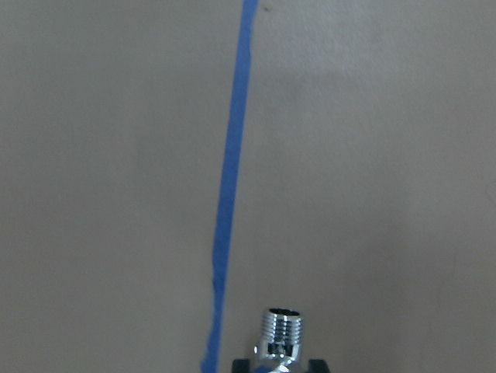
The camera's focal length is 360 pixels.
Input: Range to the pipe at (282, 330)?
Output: 16.7 cm
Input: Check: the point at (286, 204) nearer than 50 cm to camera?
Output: yes
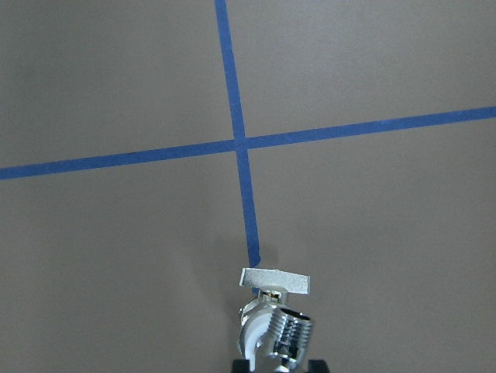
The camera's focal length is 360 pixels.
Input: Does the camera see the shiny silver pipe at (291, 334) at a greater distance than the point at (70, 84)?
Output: no
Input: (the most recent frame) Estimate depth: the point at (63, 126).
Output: 30.6 cm
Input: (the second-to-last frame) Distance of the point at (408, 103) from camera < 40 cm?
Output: yes
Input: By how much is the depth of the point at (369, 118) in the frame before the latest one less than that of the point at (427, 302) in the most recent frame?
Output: 6.9 cm
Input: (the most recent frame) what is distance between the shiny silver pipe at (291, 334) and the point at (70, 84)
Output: 27.5 cm
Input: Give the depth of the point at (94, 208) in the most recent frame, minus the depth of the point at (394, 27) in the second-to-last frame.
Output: 6.6 cm
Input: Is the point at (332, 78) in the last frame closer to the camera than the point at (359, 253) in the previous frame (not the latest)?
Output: no
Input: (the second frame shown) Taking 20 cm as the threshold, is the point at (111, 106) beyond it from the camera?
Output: yes
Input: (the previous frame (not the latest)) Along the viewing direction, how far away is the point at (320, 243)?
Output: 21.5 cm
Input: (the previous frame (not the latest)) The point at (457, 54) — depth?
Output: 23.0 cm
